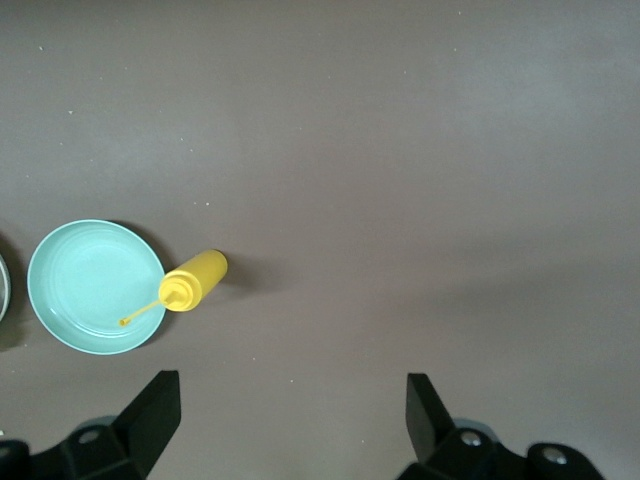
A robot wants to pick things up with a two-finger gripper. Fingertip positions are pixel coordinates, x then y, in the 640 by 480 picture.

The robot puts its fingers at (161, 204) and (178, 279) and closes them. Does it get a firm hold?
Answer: No

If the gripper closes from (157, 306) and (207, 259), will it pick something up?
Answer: Yes

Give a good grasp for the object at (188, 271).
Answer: [[164, 263], [204, 309]]

